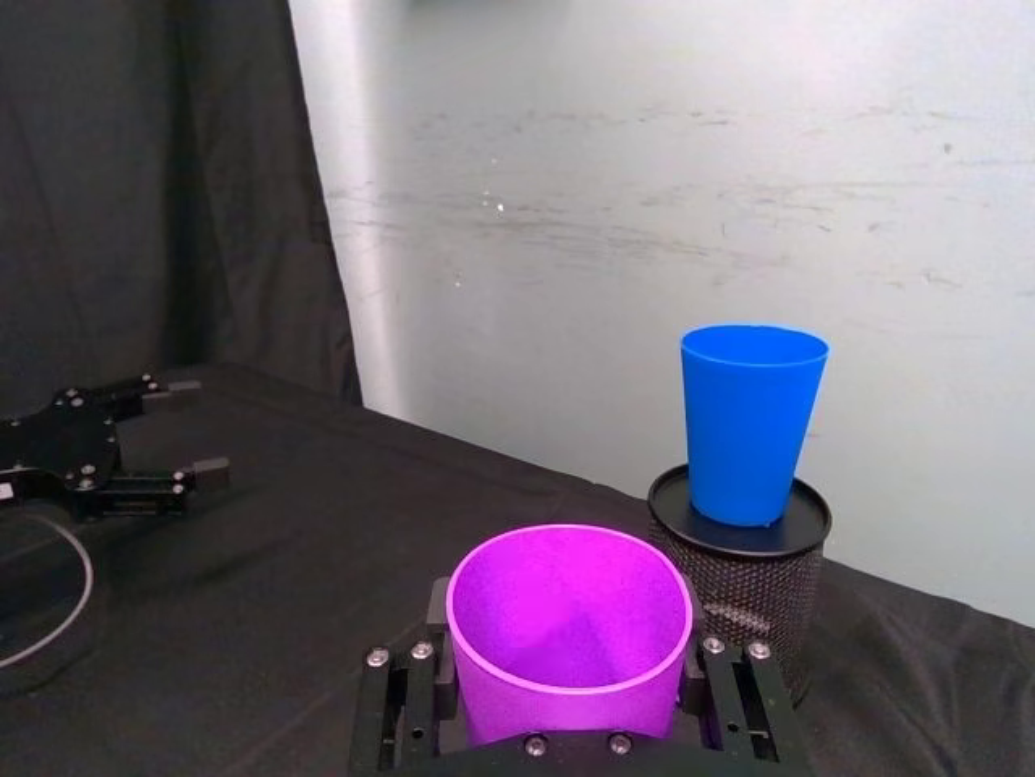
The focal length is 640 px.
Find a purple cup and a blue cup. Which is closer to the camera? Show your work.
Purple cup: pixel (570, 615), depth ≈ 16.0 cm
Blue cup: pixel (749, 376), depth ≈ 25.9 cm
Compare the depths: 16.0 < 25.9
Closer: purple cup
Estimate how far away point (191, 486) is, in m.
0.35
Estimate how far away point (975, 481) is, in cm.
61.1
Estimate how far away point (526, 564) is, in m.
0.16
